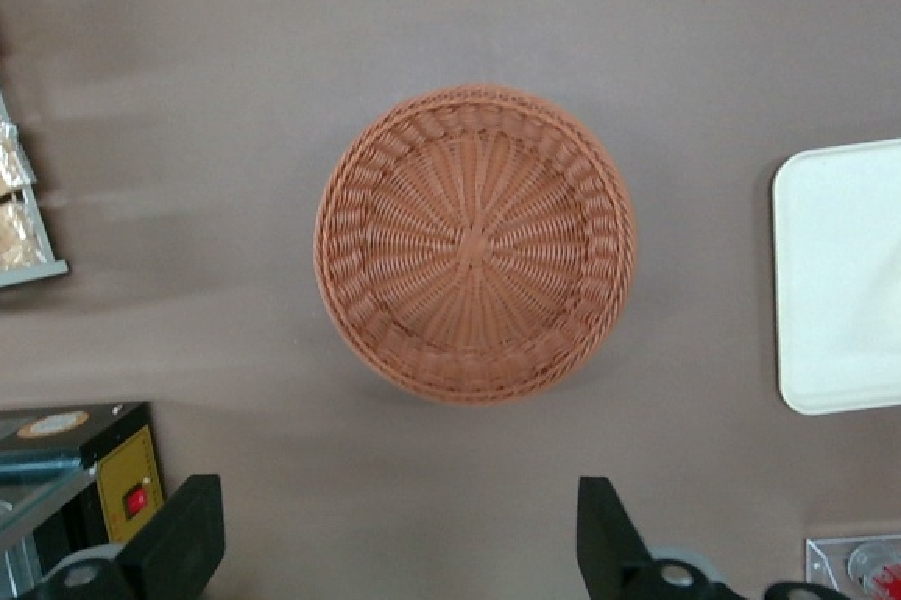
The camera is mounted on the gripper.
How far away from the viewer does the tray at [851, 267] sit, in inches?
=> approximately 23.4 in
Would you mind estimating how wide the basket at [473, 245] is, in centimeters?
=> approximately 29.3 cm
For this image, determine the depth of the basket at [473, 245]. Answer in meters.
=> approximately 0.593 m
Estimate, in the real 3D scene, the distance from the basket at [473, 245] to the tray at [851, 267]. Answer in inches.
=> approximately 14.8 in
